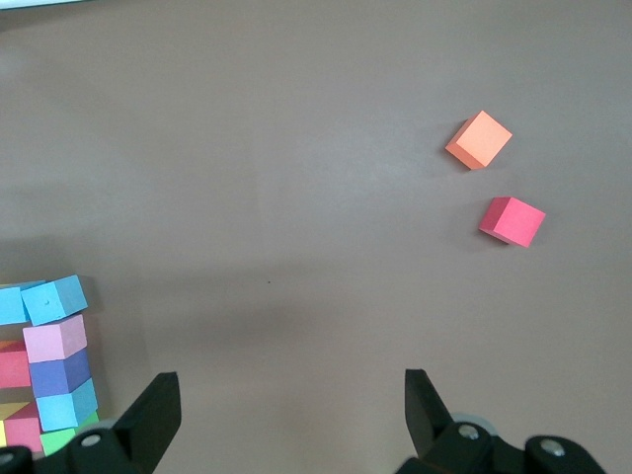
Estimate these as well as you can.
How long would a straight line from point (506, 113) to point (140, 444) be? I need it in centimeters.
68.9 cm.

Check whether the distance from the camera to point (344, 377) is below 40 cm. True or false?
False.

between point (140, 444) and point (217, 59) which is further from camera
Point (217, 59).

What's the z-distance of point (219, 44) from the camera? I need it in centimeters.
63.5 cm.

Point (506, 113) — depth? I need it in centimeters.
63.2 cm.

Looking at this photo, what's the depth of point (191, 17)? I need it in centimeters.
63.2 cm.

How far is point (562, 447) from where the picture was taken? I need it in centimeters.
9.4 cm.

